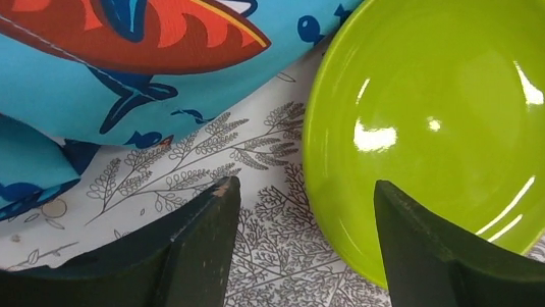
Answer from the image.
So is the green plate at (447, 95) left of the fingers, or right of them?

Right

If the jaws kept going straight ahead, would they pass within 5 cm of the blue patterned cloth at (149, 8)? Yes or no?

No

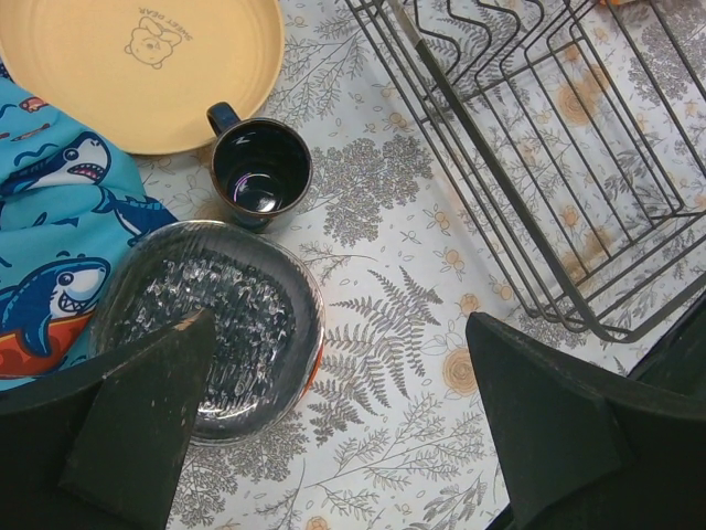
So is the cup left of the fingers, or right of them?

Left

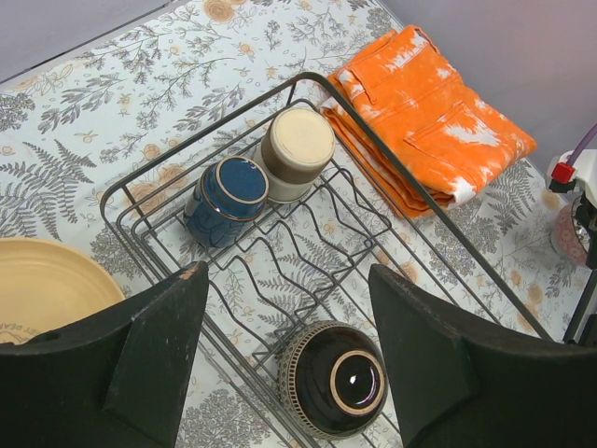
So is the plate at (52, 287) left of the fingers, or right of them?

Left

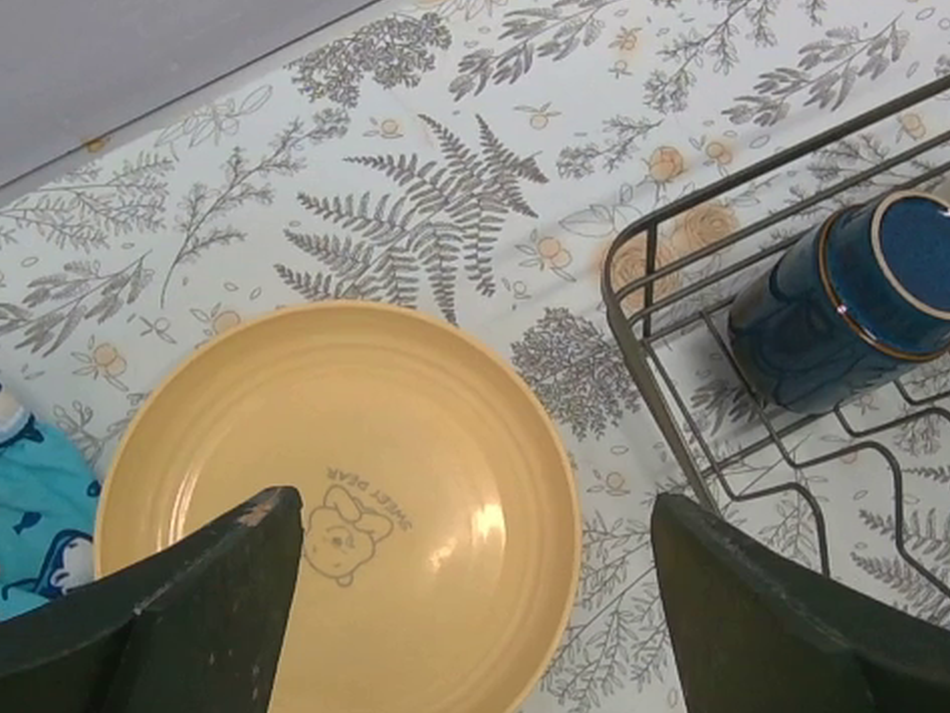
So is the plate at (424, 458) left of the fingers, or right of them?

Left

